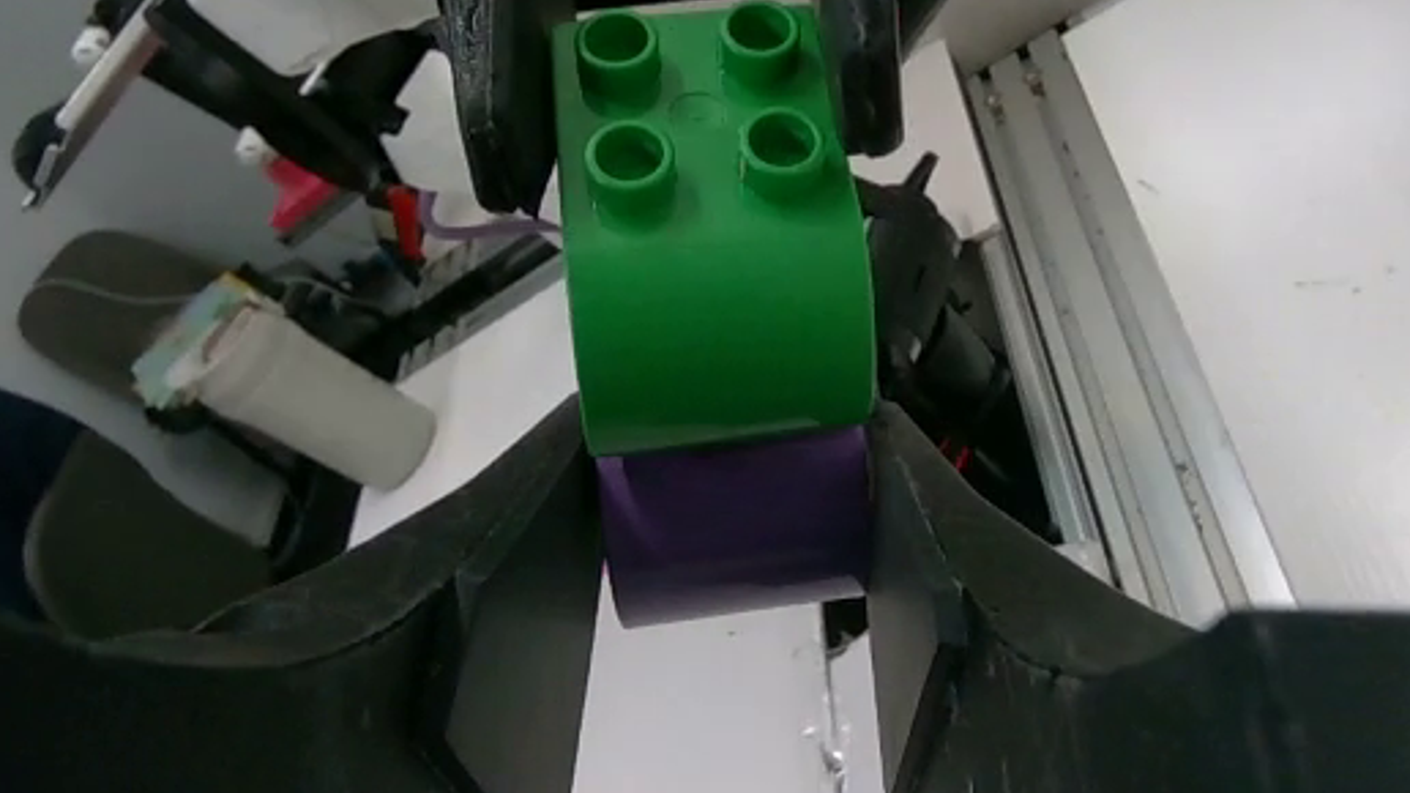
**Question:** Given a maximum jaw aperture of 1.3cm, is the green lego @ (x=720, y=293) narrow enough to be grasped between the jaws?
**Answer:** No

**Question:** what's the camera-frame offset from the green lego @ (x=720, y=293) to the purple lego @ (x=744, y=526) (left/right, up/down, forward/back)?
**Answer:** Right 0.2cm, down 2.8cm and forward 1.9cm

